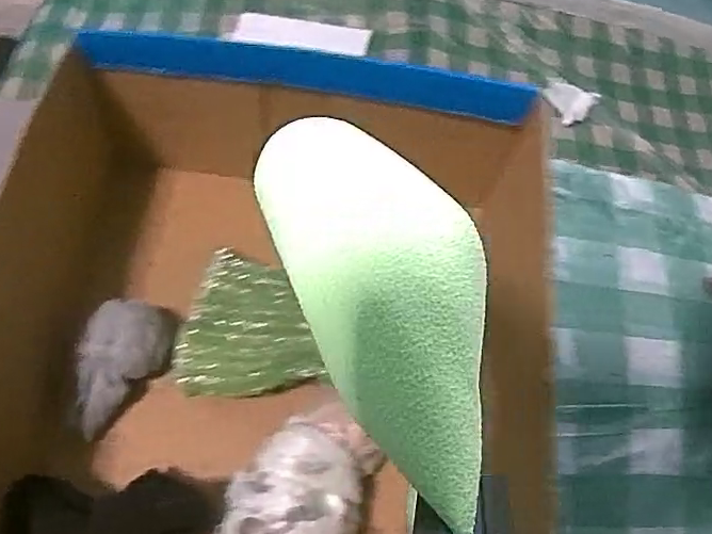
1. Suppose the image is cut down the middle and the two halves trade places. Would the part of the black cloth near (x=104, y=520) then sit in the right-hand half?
Yes
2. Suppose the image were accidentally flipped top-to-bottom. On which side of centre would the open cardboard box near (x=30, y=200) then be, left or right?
Left
